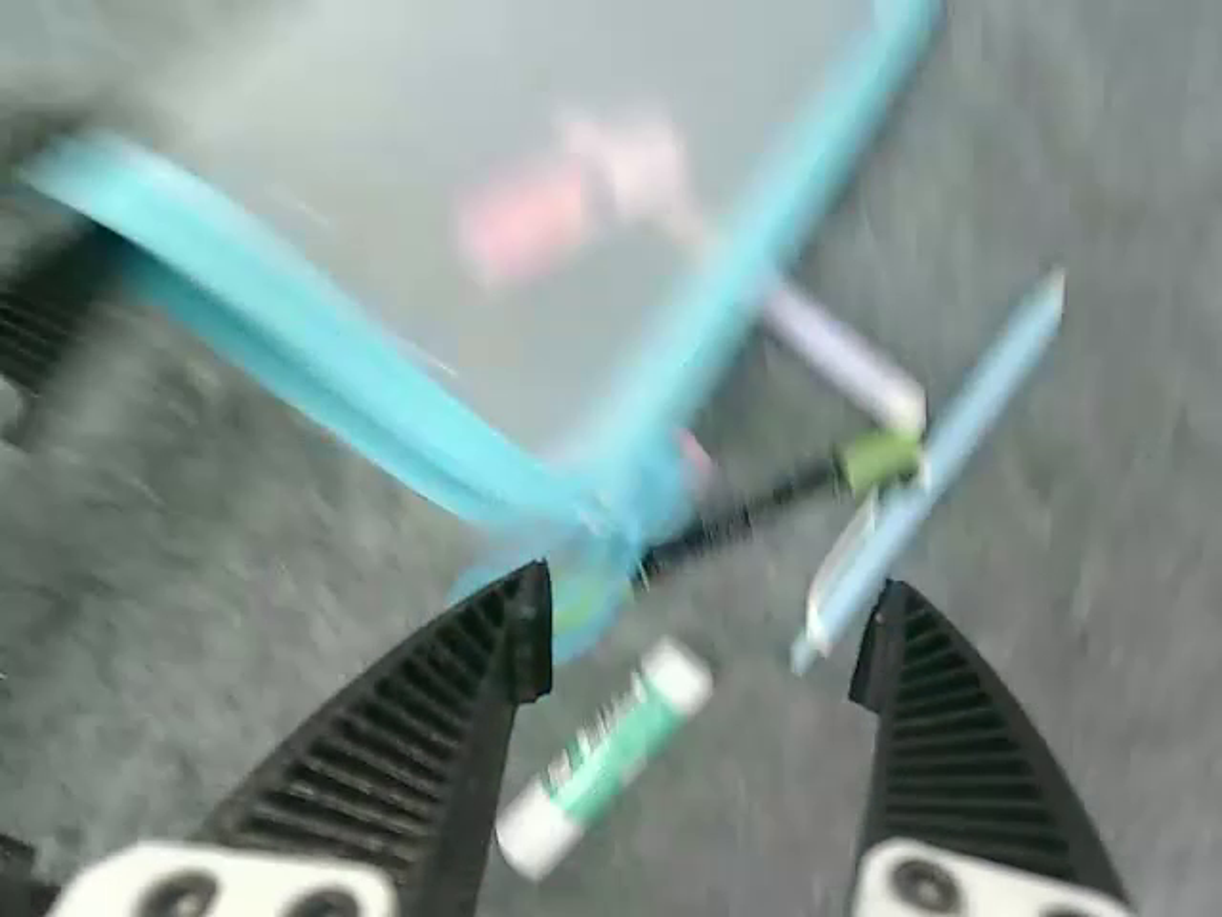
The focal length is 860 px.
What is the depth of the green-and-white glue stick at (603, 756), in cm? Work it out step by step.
Physical size ~ 8.8 cm
Endpoints: (509, 860), (694, 657)
Size in pixels = sqrt((694 - 509)**2 + (860 - 657)**2) = 275 px
Distance = focal length * physical size / size in pixels = 860 * 8.8 / 275 = 27.5 cm
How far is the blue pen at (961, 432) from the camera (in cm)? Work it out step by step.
Physical size ~ 14.2 cm
Endpoints: (791, 661), (1062, 297)
Size in pixels = sqrt((1062 - 791)**2 + (661 - 297)**2) = 454 px
Distance = focal length * physical size / size in pixels = 860 * 14.2 / 454 = 26.9 cm
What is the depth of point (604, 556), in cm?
26.8
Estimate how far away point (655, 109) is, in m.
0.259
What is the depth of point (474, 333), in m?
0.262
